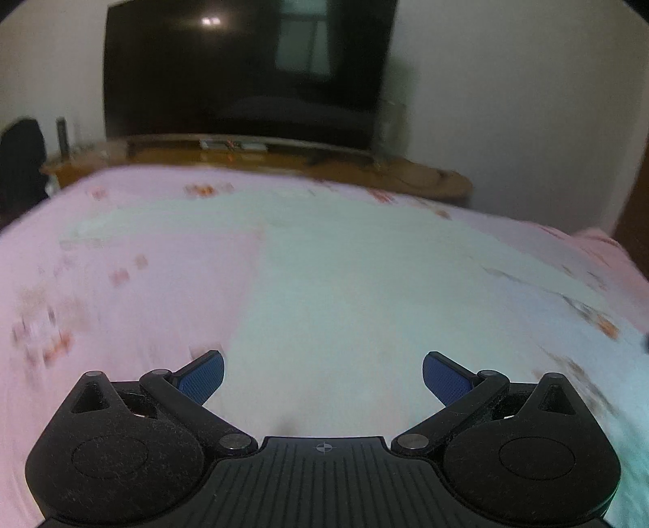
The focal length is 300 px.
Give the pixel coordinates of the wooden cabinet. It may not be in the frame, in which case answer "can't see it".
426,178

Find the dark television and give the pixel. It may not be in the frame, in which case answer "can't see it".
248,73

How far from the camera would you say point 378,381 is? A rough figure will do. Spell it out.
Eleven inches

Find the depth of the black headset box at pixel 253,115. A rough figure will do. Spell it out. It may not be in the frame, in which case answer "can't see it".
can't see it

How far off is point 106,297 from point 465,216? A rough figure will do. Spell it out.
Twenty-nine inches

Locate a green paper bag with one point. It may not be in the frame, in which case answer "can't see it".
can't see it

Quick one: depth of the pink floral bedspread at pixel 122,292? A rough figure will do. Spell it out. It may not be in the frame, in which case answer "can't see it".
Twelve inches

